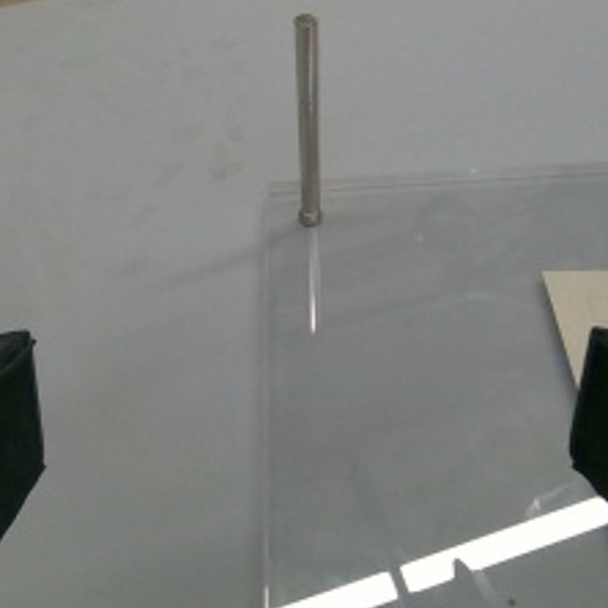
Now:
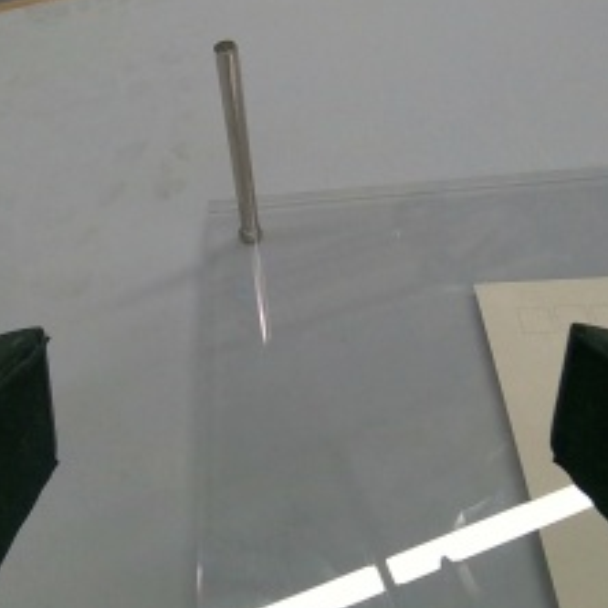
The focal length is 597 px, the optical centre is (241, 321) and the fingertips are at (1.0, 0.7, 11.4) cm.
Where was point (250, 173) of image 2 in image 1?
[316, 153]
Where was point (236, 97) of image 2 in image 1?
[312, 70]
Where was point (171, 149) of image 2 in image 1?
[227, 132]
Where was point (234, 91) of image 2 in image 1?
[310, 64]
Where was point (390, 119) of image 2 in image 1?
[451, 106]
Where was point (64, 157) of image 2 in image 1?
[119, 138]
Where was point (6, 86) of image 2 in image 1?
[60, 68]
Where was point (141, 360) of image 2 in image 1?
[199, 340]
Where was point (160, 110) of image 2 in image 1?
[215, 94]
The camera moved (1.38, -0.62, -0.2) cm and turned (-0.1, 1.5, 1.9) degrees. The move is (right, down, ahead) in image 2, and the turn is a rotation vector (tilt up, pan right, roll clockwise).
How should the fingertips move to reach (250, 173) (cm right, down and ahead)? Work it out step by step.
Same point in image 1: (316, 153)
Lens distortion: small
With the camera's turn undone = (316, 153) rotated by (0.1, -1.5, -1.9) degrees = (295, 150)
Shift in x = 295 − 250 = 45 px
Pixels from centre = 295 − 241 = 54 px
Depth = (focal length × move right − pixels from centre × move ahead) ÷ shift = (597 × 1.38 − 54 × (-0.2)) ÷ 45 = (823.86 − (-10.8)) ÷ 45 = 834.66 ÷ 45 = 18.5 cm
Right of the camera = (x − centre x) × depth ÷ focal length = (250 − 241) × 18.5 ÷ 597 = 0.3 cm
Down from the camera = (y − centre y) × depth ÷ focal length = (173 − 321) × 18.5 ÷ 597 = -4.6 cm
From the fingertips = (right, down, depth) − fingertips = (0.3, -4.6, 18.5) − (1.0, 0.7, 11.4) = (-0.7, -5.3, 7.1) cm
Would the fingertips close on that exact spot? no
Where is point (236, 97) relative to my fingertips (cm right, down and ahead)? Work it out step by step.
Same point in image 1: (312, 70)
Lens distortion: small
With the camera's turn undone = (312, 70) rotated by (0.1, -1.5, -1.9) degrees = (288, 67)
Shift in x = 288 − 236 = 52 px
Pixels from centre = 288 − 241 = 47 px
Depth = (focal length × move right − pixels from centre × move ahead) ÷ shift = (597 × 1.38 − 47 × (-0.2)) ÷ 52 = (823.86 − (-9.4)) ÷ 52 = 833.26 ÷ 52 = 16.0 cm
Right of the camera = (x − centre x) × depth ÷ focal length = (236 − 241) × 16.0 ÷ 597 = -0.1 cm
Down from the camera = (y − centre y) × depth ÷ focal length = (97 − 321) × 16.0 ÷ 597 = -6.0 cm
From the fingertips = (right, down, depth) − fingertips = (-0.1, -6.0, 16.0) − (1.0, 0.7, 11.4) = (-1.1, -6.7, 4.6) cm
Would the fingertips close on that exact spot? no
